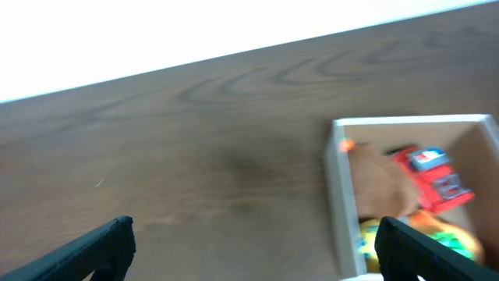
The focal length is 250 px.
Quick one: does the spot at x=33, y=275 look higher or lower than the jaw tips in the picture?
lower
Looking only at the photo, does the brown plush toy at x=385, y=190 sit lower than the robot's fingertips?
no
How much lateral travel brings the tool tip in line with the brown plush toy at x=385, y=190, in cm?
right 15.8
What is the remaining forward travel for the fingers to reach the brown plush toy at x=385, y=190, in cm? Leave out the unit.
17.0
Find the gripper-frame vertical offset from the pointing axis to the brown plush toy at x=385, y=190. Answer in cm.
down 11.1
